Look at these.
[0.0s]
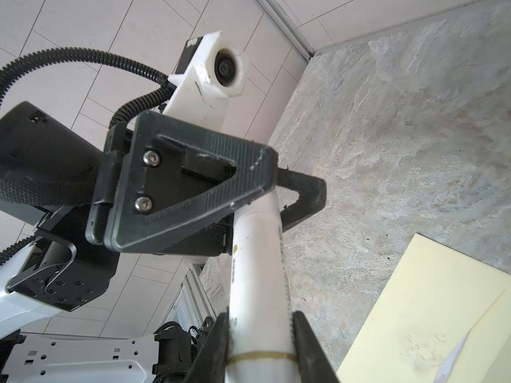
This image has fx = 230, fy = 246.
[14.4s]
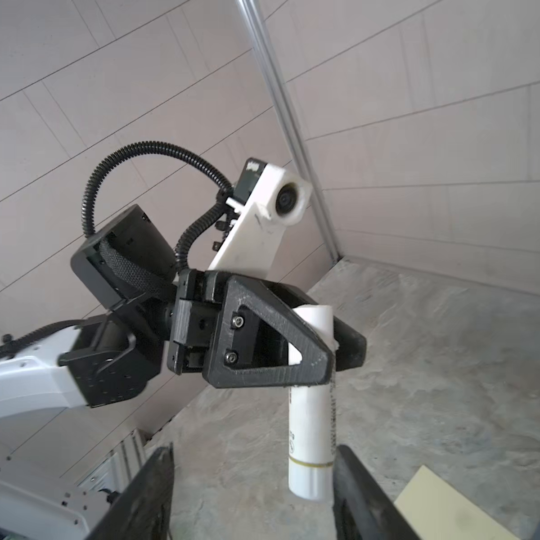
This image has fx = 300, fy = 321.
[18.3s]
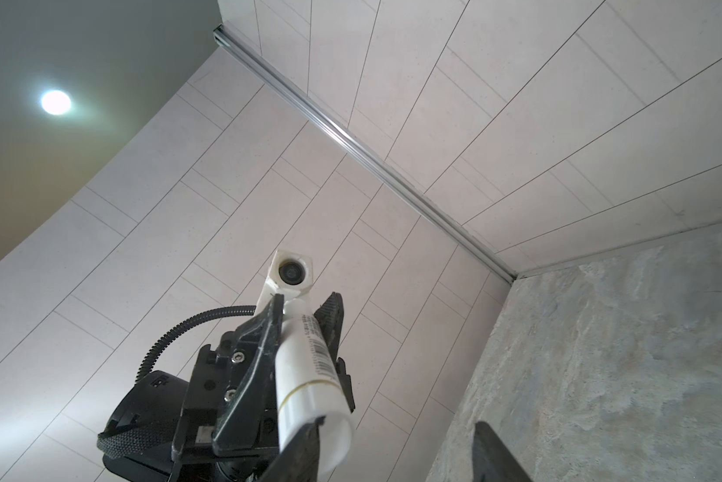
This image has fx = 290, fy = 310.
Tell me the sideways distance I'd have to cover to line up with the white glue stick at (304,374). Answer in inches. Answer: 1.2 left
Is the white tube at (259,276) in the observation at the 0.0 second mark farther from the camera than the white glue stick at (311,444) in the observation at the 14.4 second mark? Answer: nope
